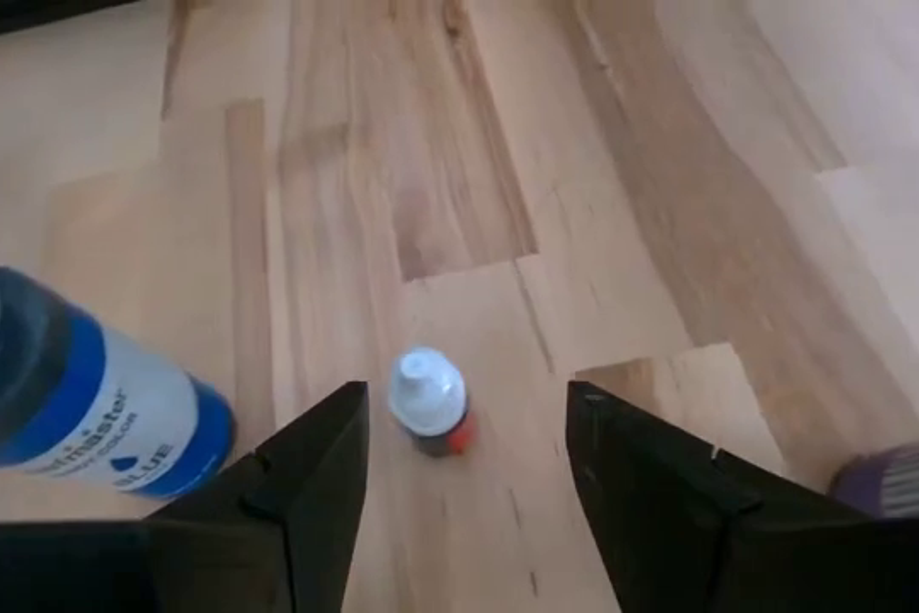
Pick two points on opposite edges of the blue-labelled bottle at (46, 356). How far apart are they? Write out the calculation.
Actual size ≈ 3.4 cm
Opposite edges: (24, 470), (58, 295)
Apparent size = sqrt((58 - 24)^2 + (470 - 295)^2) = 178 px
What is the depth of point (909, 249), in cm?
15.6
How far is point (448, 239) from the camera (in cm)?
18.0
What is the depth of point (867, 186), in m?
0.166
